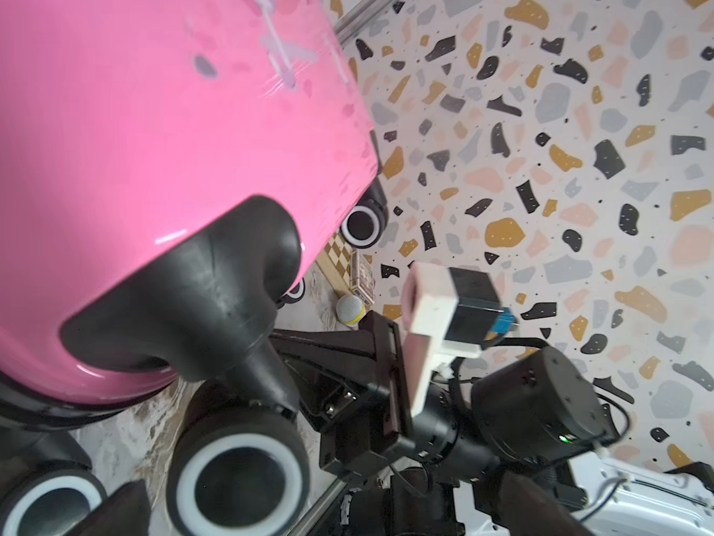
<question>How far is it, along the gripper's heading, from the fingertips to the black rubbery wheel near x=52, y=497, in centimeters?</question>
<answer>6.7 cm</answer>
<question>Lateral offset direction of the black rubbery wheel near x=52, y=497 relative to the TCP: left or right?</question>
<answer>left</answer>
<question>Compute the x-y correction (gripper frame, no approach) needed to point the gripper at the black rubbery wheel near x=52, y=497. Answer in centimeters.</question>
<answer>left: 15.4 cm and down: 9.8 cm</answer>
